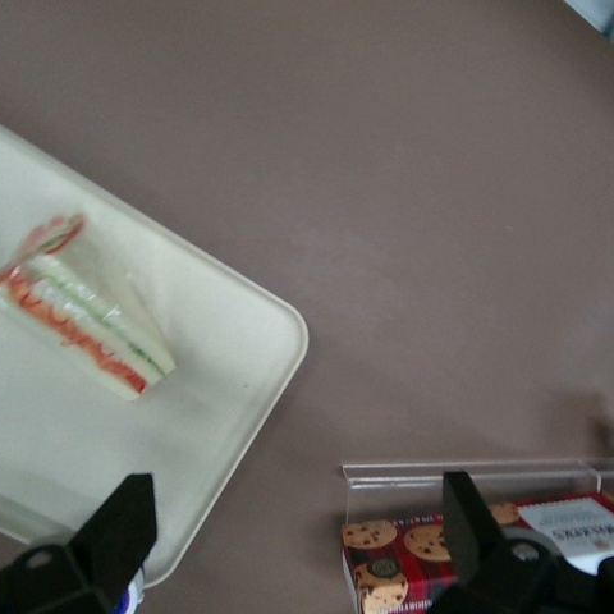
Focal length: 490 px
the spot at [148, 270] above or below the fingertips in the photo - Above
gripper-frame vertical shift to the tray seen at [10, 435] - Down 78 mm
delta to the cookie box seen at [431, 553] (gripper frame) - Right 80 mm, down 152 mm, forward 187 mm
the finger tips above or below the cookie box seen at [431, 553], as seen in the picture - Above
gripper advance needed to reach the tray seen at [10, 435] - 224 mm
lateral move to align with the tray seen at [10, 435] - Left 249 mm
